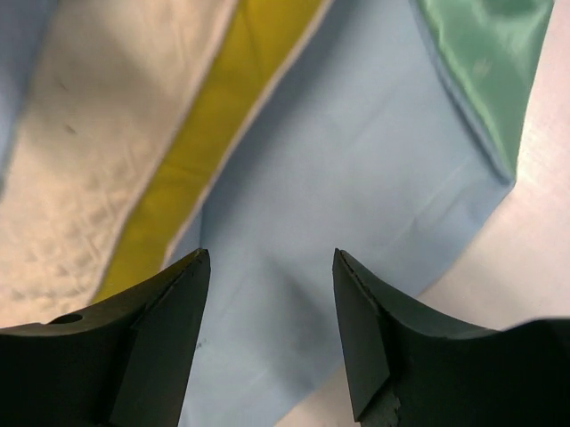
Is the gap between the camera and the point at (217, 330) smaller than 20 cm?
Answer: No.
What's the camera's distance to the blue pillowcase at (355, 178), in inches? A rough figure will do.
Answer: Its depth is about 8 in.
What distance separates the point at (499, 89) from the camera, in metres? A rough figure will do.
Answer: Roughly 0.17 m from the viewpoint.
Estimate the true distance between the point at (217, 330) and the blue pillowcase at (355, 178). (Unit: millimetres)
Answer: Estimated: 147 mm.
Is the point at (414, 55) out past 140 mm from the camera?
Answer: Yes.
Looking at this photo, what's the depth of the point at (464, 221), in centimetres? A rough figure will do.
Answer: The camera is 19 cm from the point at (464, 221).
